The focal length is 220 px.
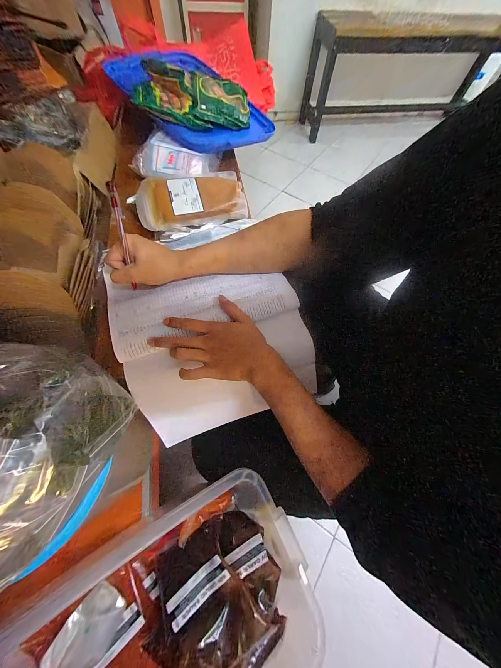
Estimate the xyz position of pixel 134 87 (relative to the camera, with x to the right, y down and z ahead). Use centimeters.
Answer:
(-28.1, -60.2, 54.5)

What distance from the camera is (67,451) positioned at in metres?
0.234

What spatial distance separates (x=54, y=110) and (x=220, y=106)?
342 mm

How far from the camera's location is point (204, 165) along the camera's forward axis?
1.657 feet

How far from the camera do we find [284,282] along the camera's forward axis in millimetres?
386

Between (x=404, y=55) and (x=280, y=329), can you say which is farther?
(x=404, y=55)

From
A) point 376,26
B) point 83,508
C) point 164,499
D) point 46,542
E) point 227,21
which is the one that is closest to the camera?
point 46,542

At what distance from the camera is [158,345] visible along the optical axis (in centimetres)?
33.4

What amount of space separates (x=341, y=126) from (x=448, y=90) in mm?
693

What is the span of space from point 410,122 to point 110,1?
1.771 meters

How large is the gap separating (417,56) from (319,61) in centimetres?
51.8

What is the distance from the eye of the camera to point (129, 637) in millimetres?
361

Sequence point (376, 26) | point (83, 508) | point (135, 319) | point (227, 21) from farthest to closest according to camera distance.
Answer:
point (227, 21)
point (376, 26)
point (135, 319)
point (83, 508)

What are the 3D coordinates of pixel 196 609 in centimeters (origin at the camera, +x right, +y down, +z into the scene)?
(-8.2, 41.6, 34.5)

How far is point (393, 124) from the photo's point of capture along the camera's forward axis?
1.478m

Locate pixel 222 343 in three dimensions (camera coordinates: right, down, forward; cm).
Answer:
(-4.0, 1.2, 32.7)

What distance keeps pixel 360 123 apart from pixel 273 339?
1.921 m

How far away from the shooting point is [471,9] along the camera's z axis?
1.236m

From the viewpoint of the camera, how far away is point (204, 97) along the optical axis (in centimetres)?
52.9

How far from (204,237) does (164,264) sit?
128mm

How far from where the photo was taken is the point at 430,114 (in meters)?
1.530

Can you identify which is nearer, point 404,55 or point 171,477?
point 171,477

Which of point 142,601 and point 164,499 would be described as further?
point 164,499
